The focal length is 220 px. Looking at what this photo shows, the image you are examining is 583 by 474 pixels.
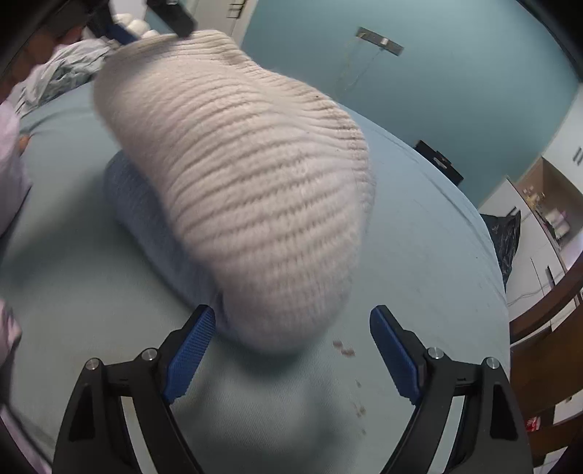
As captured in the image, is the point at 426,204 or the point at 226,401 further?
the point at 426,204

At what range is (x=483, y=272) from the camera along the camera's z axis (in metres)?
0.410

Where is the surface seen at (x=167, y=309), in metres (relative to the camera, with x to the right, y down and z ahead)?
(-0.106, 0.050, 0.165)

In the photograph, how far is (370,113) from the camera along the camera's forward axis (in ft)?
4.356

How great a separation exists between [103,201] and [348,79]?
64.69 inches

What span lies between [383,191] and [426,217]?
0.391ft

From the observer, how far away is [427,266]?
31.8 centimetres

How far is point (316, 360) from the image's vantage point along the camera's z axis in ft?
0.595

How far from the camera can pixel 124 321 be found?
0.477 feet

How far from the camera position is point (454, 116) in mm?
1072

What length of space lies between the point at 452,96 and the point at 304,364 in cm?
179.0

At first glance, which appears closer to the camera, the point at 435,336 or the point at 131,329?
the point at 131,329

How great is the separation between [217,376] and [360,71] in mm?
1735

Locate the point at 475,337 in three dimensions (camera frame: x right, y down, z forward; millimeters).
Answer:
(320, 152, 275)

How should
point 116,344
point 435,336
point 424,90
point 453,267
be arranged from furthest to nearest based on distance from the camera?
point 424,90
point 453,267
point 435,336
point 116,344

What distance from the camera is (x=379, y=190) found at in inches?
15.36

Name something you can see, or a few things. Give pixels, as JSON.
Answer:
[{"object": "pale blue knit garment", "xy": [146, 226]}]

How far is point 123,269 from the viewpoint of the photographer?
166 mm
